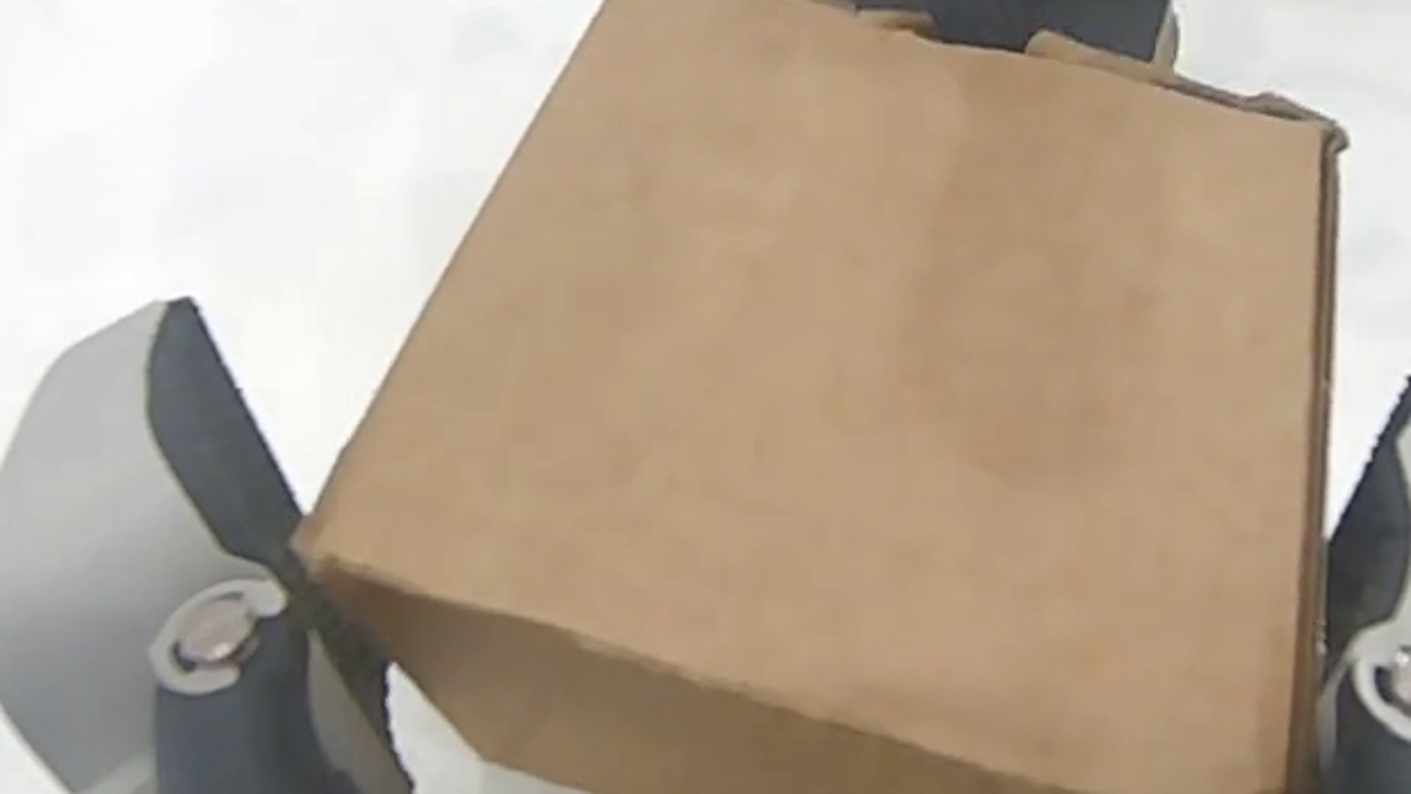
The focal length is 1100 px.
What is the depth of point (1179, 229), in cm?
10.8
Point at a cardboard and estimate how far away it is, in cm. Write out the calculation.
Location: (844, 452)
Endpoints: (428, 307), (1322, 564)
Span in the image = √((1322 − 428)² + (564 − 307)²) = 930 px
True span ≈ 8.2 cm
Depth = focal length × true span / span in the image = 1100 × 8.2 / 930 = 9.7 cm
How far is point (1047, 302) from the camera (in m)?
0.102
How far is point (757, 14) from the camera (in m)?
0.123
